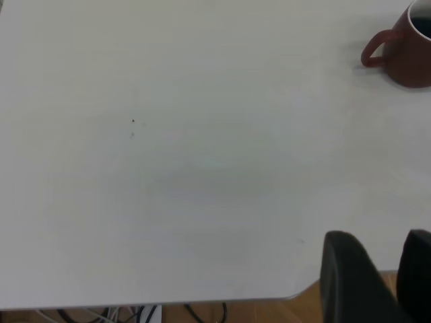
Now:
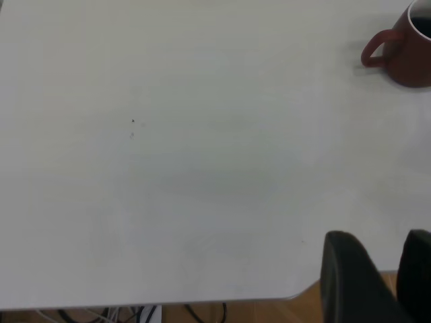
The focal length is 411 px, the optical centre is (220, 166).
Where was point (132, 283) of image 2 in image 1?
[131, 283]
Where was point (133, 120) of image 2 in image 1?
[132, 120]
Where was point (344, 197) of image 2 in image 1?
[344, 197]
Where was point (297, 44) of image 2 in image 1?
[297, 44]
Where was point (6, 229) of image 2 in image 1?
[5, 229]
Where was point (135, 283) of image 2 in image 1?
[133, 283]
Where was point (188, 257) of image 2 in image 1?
[187, 257]
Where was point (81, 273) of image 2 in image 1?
[80, 273]
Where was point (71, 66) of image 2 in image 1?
[70, 67]
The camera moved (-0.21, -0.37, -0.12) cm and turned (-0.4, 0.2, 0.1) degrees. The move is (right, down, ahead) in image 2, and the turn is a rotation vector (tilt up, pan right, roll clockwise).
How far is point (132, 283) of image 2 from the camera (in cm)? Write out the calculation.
Match in image 1: (131, 283)
Lens distortion: small
Without the rotation = (131, 283) rotated by (0.4, -0.2, -0.1) degrees = (130, 280)
Parallax in y = 280 - 283 = -3 px, too small to triangulate
Depth by eye ~ 45.8 cm
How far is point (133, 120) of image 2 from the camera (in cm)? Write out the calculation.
Match in image 1: (132, 120)
Lens distortion: small
Without the rotation = (132, 120) rotated by (0.4, -0.2, -0.1) degrees = (130, 117)
Parallax in x = 130 - 133 = -3 px, too small to triangulate
Depth by eye ~ 55.1 cm
